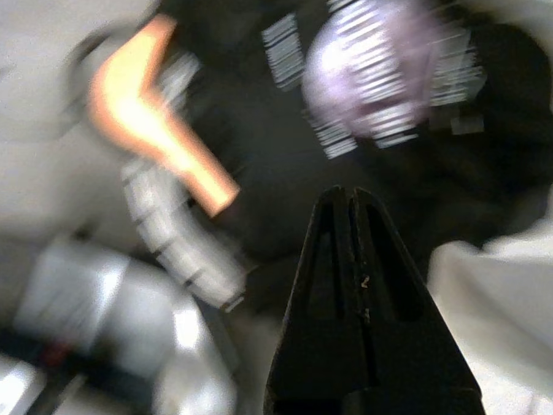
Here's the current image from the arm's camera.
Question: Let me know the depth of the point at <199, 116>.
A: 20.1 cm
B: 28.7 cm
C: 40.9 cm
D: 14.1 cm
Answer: C

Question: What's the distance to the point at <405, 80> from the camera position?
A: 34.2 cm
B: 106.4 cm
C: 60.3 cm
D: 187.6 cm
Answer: A

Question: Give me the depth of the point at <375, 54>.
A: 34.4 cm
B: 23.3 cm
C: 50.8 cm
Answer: A

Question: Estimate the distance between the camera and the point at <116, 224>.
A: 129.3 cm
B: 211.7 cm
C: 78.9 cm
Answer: C

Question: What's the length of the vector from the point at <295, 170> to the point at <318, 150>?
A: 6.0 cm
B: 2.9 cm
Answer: B

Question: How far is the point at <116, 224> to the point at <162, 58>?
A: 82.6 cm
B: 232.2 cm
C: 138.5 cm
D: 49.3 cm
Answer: D

